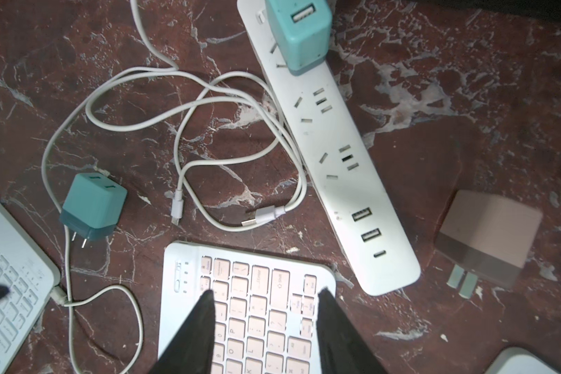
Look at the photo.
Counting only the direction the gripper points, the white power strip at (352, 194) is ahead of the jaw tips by 7.5 centimetres.
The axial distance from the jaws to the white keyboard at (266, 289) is 6.9 centimetres.
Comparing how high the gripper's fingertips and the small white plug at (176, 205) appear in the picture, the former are lower.
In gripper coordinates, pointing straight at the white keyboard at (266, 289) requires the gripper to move down.
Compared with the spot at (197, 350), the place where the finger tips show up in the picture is higher.
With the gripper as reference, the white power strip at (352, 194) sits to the right.
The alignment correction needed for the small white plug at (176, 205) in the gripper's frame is 7.9 centimetres to the left and 3.1 centimetres down.
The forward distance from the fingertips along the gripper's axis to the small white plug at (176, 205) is 10.8 centimetres.
